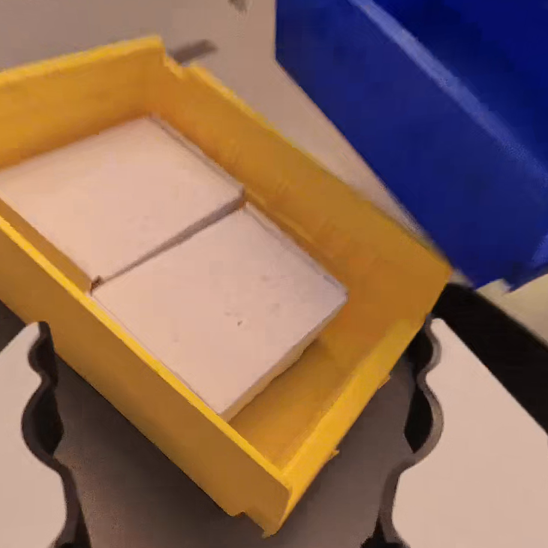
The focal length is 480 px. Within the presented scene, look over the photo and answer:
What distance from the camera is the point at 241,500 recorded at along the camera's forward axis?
0.239 m

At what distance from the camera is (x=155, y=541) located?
9.75 inches

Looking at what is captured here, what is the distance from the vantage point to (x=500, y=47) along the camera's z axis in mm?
466

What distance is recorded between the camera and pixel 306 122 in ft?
2.028

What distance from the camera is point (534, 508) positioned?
0.237ft

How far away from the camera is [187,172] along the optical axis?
0.382 metres

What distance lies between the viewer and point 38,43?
0.519m

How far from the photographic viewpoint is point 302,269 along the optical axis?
35.7cm

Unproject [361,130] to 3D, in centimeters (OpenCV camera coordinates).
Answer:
(5.7, -9.1, 35.4)

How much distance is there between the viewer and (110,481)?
0.260 metres
